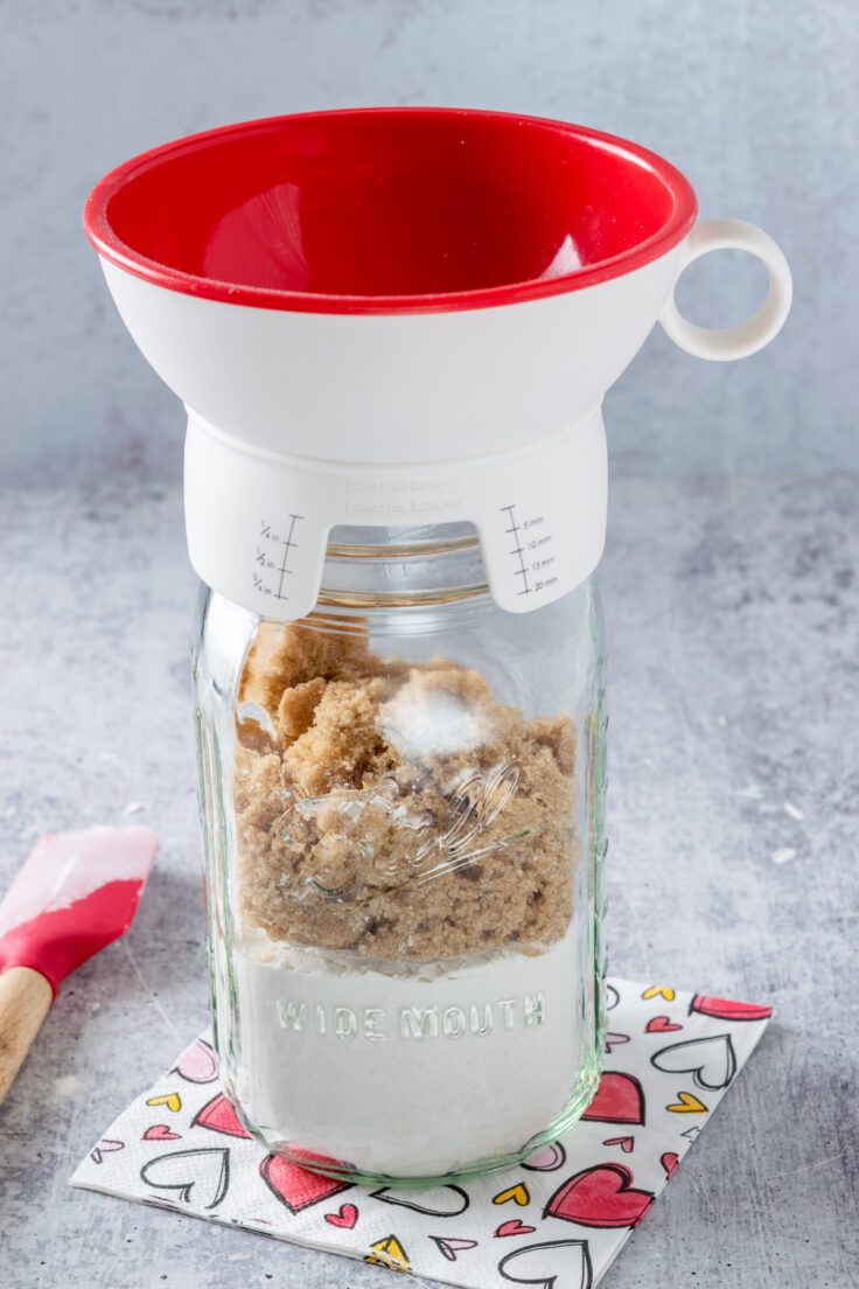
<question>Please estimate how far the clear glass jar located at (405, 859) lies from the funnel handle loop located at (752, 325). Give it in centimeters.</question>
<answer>About 15.0 cm</answer>
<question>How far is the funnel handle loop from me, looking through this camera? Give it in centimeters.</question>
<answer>About 59.8 cm</answer>
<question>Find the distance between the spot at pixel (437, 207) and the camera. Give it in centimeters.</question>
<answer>About 65.1 cm</answer>
